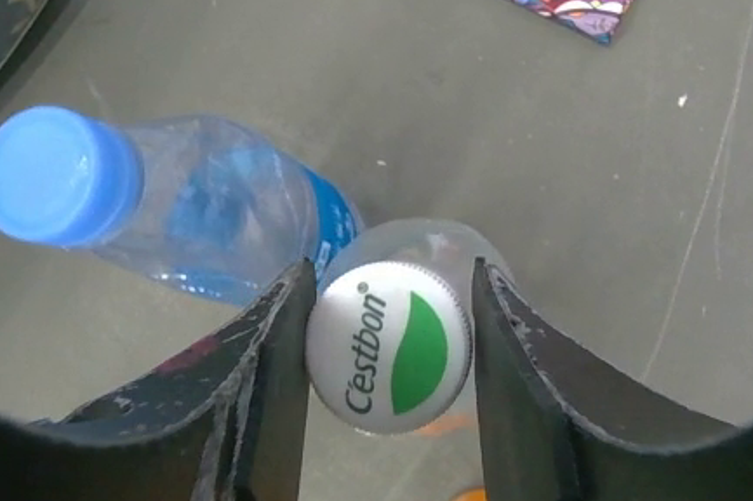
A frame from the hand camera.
(1) How far does the camera sit from the green logo?
Solution: In this image, the depth of the green logo is roughly 0.130 meters.
(2) I'm curious how long the green logo is.
Solution: The longest side of the green logo is approximately 0.020 meters.
(3) What distance is the white cap from the camera at?
Solution: The depth of the white cap is 0.130 meters.
(4) How far from the white cap at (388, 331) is the green logo at (423, 348)?
Solution: The estimated distance from the white cap at (388, 331) to the green logo at (423, 348) is 0.007 meters.
